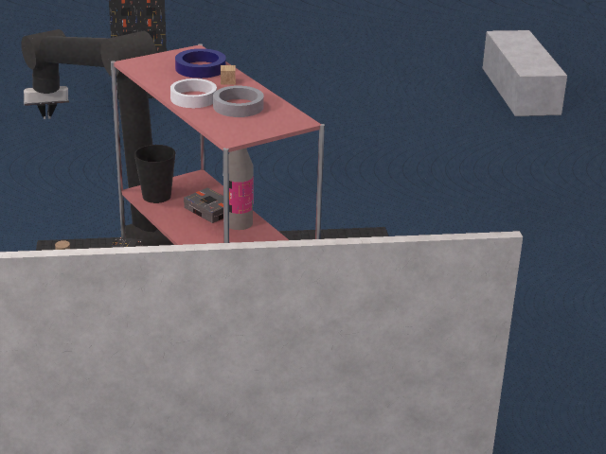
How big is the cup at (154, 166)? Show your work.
Real span ≈ 13.0 cm
Opposite edges: (154, 145), (154, 202)
Apparent span = 202 − 145 = 57 px
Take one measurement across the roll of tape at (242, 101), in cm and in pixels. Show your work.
Real span ≈ 9.6 cm
Opposite edges: (213, 101), (263, 101)
Apparent span = 263 − 213 = 50 px
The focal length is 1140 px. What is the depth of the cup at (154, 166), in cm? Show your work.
Distance from the camera = focal length × real span ÷ apparent span = 1140 × 13.0 ÷ 57 = 260.0 cm
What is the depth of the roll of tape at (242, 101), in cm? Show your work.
Distance from the camera = focal length × real span ÷ apparent span = 1140 × 9.6 ÷ 50 = 218.9 cm
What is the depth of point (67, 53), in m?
2.814
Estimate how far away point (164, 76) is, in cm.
235.9
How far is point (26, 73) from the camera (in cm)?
560.6
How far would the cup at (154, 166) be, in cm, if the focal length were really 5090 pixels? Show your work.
Distance from the camera = focal length × real span ÷ apparent span = 5090 × 13.0 ÷ 57 = 1160.9 cm
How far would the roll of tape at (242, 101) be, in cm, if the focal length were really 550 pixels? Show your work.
Distance from the camera = focal length × real span ÷ apparent span = 550 × 9.6 ÷ 50 = 105.6 cm
